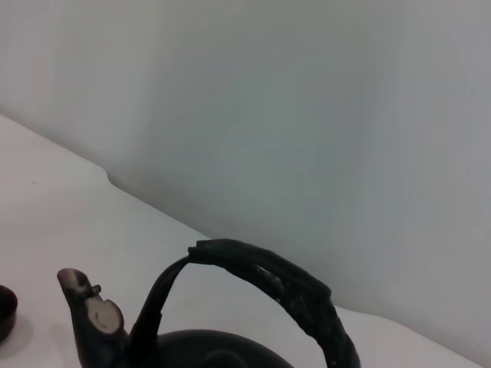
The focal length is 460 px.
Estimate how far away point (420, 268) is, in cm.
39.5
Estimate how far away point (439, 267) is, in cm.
38.6
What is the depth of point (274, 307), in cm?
40.6
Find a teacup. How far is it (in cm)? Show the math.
Position in the image: (6, 310)
Edge pixels: (8, 288), (8, 335)
Size in pixels = 335 − 288 = 47 px
Actual size ≈ 3.4 cm
Depth = focal length × actual size / size in pixels = 460 × 3.4 / 47 = 33.3 cm
